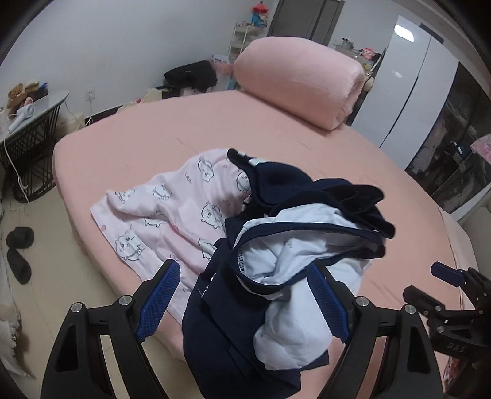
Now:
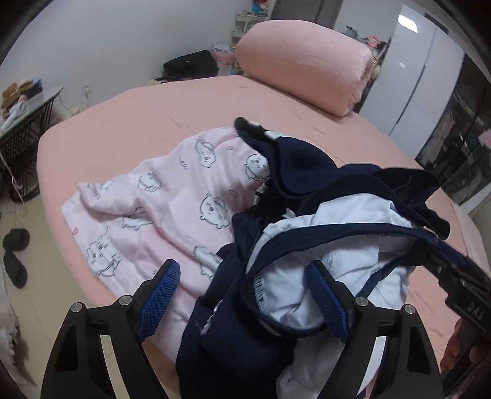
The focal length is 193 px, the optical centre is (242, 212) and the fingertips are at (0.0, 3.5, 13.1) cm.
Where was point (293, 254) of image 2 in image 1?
[260, 239]
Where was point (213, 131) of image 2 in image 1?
[211, 151]
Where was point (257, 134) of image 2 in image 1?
[243, 162]
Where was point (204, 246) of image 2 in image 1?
[204, 239]
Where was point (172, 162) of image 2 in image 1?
[180, 177]
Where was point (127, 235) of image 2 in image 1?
[150, 230]
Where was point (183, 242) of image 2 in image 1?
[191, 235]
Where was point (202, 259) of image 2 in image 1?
[204, 247]
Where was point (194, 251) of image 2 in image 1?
[198, 242]
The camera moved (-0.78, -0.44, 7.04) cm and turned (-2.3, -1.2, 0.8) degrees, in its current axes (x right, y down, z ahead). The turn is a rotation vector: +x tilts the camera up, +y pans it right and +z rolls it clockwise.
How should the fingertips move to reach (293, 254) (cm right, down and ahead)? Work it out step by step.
Same point in image 1: (260, 239)
Lens distortion: small
With the camera's turn undone = (260, 239) rotated by (2.3, 1.2, -0.8) degrees = (264, 231)
Disparity in x = 264 − 293 = -29 px
Pixels from centre = 264 − 242 = 22 px
Depth = (focal length × move right − pixels from centre × move ahead) ÷ disparity = (193 × (-0.78) − 22 × 7.04) ÷ (-29) = (-150.54 − 154.88) ÷ (-29) = -305.42 ÷ (-29) = 10.5 cm
Right of the camera = (x − centre x) × depth ÷ focal length = (293 − 242) × 10.5 ÷ 193 = 2.8 cm
Down from the camera = (y − centre y) × depth ÷ focal length = (254 − 212) × 10.5 ÷ 193 = 2.3 cm
From the fingertips = (right, down, depth) − fingertips = (2.8, 2.3, 10.5) − (0.0, 3.5, 13.1) = (2.8, -1.2, -2.6) cm
Would the fingertips close on that exact spot? maybe
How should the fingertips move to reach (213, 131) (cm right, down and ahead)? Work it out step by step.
Same point in image 1: (211, 151)
Lens distortion: too large to triangulate
Depth by eye ≈ 25.3 cm
Right of the camera ≈ -4.1 cm
Down from the camera ≈ -11.4 cm
From the fingertips = (right, down, depth) − fingertips = (-4.1, -11.4, 25.3) − (0.0, 3.5, 13.1) = (-4.1, -14.9, 12.2) cm
Would the fingertips close on that exact spot? no
